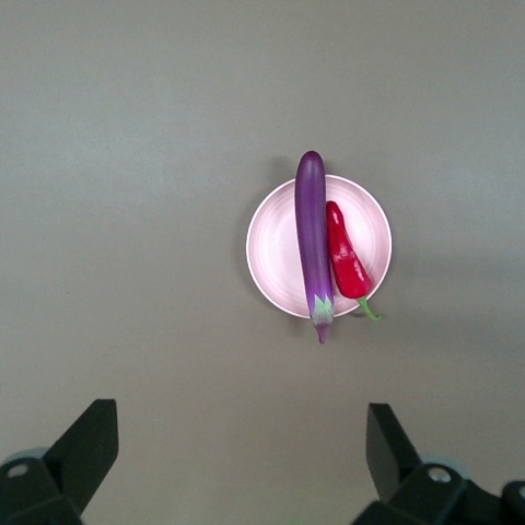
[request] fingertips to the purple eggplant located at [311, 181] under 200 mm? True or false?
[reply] False.
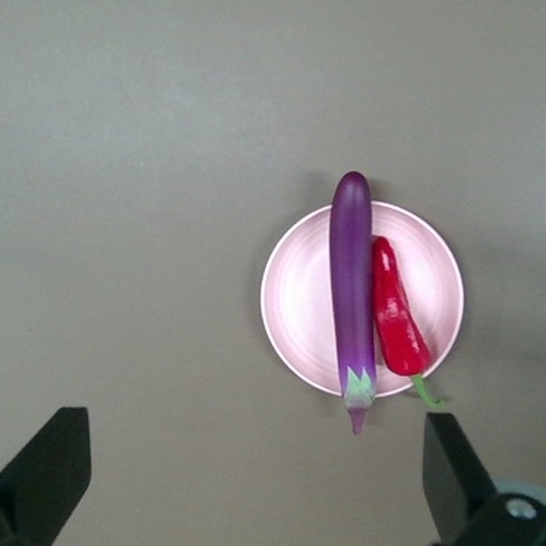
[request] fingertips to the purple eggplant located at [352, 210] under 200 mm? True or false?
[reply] False.
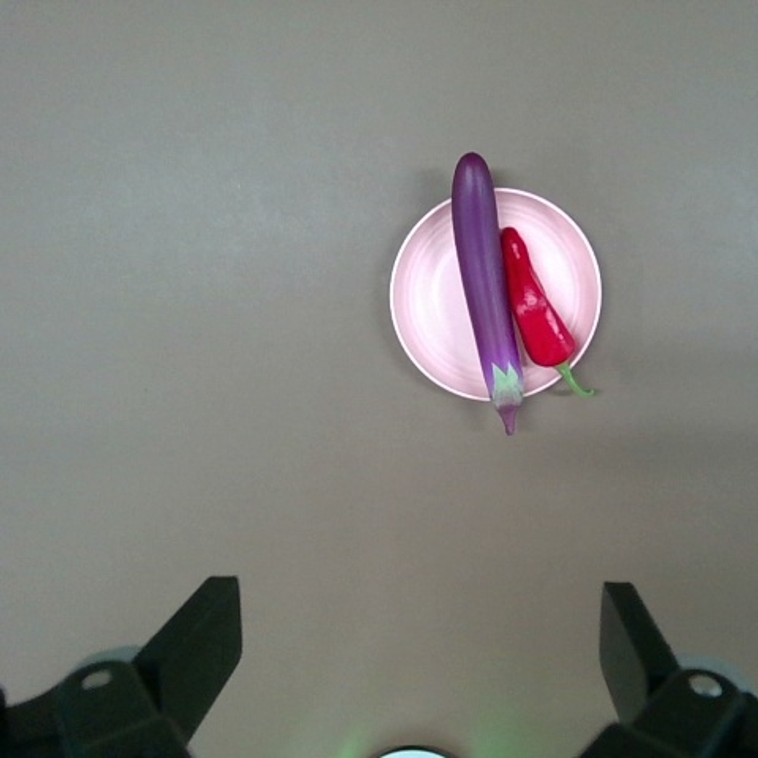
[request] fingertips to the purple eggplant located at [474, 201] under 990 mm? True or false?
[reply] True.
